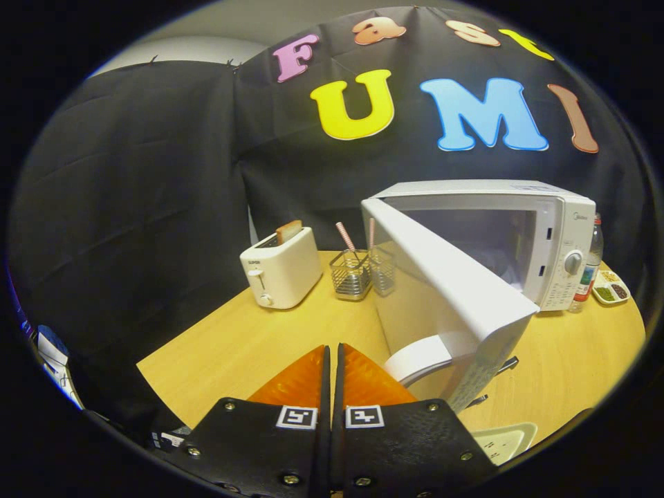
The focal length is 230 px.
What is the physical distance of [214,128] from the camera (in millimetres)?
724

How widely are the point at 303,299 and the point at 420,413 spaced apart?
1.583 feet

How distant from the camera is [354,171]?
0.70 metres

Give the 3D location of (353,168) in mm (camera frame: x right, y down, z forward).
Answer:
(67, -303, 697)

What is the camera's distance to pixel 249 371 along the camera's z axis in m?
0.31

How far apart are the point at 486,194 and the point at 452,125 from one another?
16.30 inches

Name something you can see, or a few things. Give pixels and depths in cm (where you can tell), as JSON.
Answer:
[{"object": "wooden table", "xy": [250, 346], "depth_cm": 38.1}, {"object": "white toaster", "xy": [280, 268], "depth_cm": 46.0}, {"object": "bottle", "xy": [589, 266]}, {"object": "small compartment tray", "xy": [611, 288]}, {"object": "pale dish", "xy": [503, 441]}, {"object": "curved white handle", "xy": [425, 356]}]

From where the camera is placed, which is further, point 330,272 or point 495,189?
point 330,272

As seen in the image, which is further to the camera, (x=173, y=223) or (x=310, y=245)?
(x=173, y=223)

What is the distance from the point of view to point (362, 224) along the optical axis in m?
0.76

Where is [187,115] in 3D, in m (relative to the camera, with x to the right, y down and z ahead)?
(-0.574, -0.611, 0.596)

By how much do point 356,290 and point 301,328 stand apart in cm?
14.8

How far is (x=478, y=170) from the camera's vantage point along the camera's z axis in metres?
0.51

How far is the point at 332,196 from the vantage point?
2.523 ft

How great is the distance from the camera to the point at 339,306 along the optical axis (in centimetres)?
46.7

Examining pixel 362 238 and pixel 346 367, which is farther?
pixel 362 238

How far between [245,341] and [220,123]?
37.43 inches

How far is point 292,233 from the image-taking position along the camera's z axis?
527mm
